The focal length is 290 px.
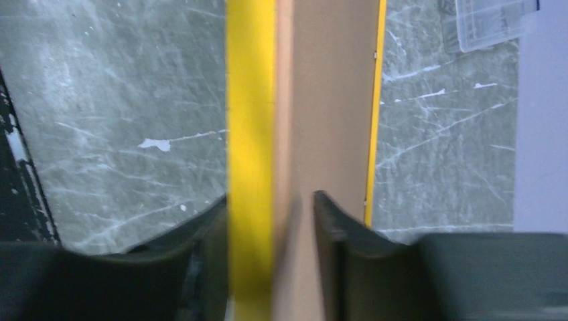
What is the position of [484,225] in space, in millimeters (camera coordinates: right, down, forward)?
(361, 123, 532)

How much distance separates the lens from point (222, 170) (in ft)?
1.198

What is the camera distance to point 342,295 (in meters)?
0.062

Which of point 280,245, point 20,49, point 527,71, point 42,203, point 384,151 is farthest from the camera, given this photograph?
point 527,71

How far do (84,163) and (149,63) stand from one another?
13.2 cm

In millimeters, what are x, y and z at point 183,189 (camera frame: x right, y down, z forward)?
(-129, 37, 355)

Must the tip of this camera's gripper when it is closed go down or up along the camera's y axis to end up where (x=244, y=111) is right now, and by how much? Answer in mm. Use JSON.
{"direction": "up", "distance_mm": 35}

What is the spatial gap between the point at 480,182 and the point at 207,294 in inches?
22.05

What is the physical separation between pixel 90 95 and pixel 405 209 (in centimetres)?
45.6

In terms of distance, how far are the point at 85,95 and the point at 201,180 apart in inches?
6.03

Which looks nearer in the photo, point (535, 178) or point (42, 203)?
point (42, 203)

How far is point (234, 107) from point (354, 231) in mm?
57

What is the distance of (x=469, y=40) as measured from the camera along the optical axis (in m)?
0.400

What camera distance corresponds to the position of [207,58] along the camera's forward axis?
13.28 inches

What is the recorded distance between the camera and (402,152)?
446mm

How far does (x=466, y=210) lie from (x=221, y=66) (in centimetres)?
47.2

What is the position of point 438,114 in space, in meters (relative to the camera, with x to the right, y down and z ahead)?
(0.234, -0.070, 0.455)

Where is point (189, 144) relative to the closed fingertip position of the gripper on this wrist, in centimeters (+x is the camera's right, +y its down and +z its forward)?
(-11.3, -3.7, 19.8)

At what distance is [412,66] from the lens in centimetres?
42.5

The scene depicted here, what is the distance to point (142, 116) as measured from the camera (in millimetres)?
327

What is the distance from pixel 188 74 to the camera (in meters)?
0.334

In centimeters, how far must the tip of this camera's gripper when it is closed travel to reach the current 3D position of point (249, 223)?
4.6

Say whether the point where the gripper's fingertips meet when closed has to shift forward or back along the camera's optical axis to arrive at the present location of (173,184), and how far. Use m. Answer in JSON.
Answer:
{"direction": "forward", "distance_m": 0.201}

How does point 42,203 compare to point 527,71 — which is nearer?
point 42,203

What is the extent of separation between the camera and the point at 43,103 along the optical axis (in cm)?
29.6

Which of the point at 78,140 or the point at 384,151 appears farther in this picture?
the point at 384,151

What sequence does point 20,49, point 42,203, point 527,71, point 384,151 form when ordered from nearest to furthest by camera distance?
1. point 20,49
2. point 42,203
3. point 384,151
4. point 527,71
